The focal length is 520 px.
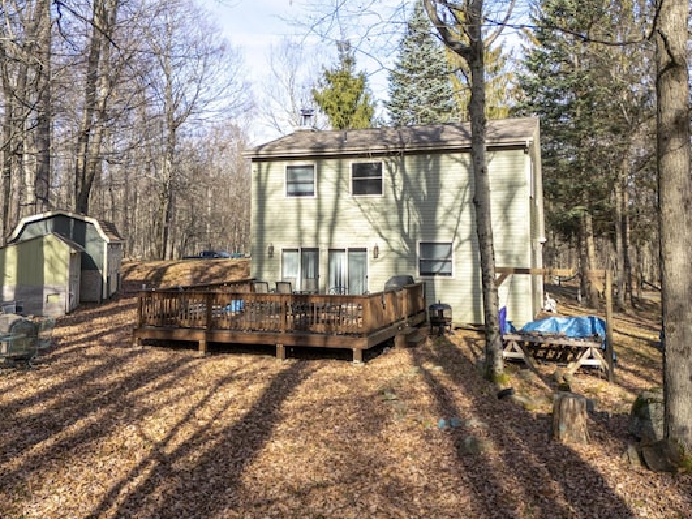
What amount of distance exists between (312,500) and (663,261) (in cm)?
439

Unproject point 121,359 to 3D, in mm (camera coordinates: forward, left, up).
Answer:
(10283, 4355, -1931)

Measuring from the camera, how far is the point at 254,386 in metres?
8.80

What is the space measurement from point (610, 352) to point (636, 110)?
47.7 feet

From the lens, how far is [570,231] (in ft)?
78.9

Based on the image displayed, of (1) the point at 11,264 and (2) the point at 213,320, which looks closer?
(2) the point at 213,320

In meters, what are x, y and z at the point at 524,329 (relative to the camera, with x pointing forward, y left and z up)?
(11.12, -3.83, -1.49)

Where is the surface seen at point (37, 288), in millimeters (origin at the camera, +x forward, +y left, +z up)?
(14834, 8667, -812)

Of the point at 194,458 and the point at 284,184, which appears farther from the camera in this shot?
the point at 284,184

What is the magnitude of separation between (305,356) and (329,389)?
242 cm

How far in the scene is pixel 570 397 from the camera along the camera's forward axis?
636cm

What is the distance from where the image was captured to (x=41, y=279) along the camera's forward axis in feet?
48.7

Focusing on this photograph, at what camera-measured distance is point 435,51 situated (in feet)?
102

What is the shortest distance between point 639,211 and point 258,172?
1723 centimetres

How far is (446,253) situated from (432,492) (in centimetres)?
1007

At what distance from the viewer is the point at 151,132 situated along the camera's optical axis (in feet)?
80.3

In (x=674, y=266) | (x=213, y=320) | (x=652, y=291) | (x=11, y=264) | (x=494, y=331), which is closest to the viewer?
(x=674, y=266)

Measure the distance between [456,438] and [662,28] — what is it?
520cm

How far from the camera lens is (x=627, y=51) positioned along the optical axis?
2209 cm

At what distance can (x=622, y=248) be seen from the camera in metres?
20.7

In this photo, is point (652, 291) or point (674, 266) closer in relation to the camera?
point (674, 266)

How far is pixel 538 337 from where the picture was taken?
33.1ft

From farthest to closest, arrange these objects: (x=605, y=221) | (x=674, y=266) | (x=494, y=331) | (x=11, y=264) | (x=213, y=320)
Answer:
(x=605, y=221) > (x=11, y=264) > (x=213, y=320) > (x=494, y=331) > (x=674, y=266)
